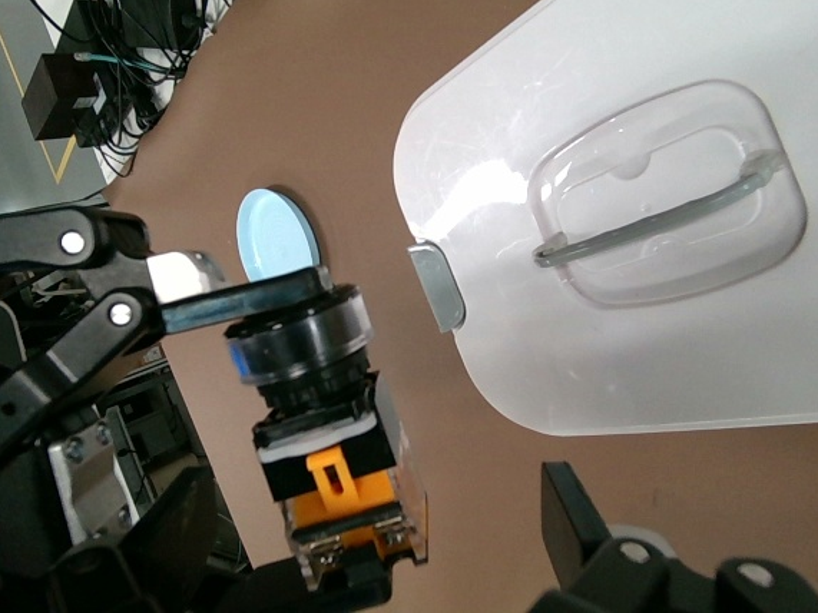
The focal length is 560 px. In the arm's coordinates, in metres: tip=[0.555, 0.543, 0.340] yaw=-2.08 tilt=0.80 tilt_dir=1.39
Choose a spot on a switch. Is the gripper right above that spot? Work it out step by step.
Switch: at (333, 464)
Spot straight below the gripper: (637, 295)
Error right in the image ~ 0.021 m (measured parallel to the ground, though from here the point appears left of the landing spot)
Error up in the image ~ 0.034 m (measured parallel to the ground, though from here the point appears below the landing spot)
Image right, in the arm's axes = (cos(yaw), sin(yaw)) = (cos(-2.08), sin(-2.08)) = (-0.487, -0.873)
Image up, in the arm's axes = (-sin(yaw), cos(yaw)) = (0.873, -0.487)
Move = error right * image right + error up * image up = 0.021 * (-0.487, -0.873) + 0.034 * (0.873, -0.487) = (0.019, -0.035) m
Goal = tip + move = (0.555, 0.543) + (0.019, -0.035) = (0.574, 0.508) m
Length of the move = sqrt(0.019**2 + (-0.035)**2) = 0.040 m
Lined up (within 0.02 m)? 0.040 >= 0.02, so no
